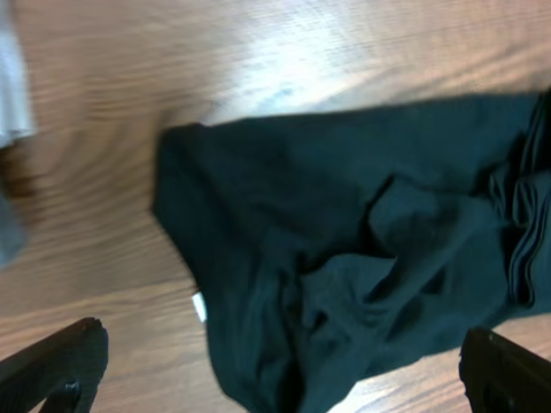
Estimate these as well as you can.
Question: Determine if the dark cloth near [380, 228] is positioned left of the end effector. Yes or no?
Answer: no

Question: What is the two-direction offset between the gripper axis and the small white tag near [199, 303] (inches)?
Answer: 2.7 in to the left; 5.0 in down

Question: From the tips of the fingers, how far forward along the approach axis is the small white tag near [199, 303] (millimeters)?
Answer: 163 mm

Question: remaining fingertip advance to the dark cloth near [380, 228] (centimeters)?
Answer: 17.9 cm

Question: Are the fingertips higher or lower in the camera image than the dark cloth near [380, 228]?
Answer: lower

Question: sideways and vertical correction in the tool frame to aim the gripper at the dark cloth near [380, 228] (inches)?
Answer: 2.9 in to the right; 2.7 in down

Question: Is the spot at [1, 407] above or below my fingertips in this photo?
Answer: below

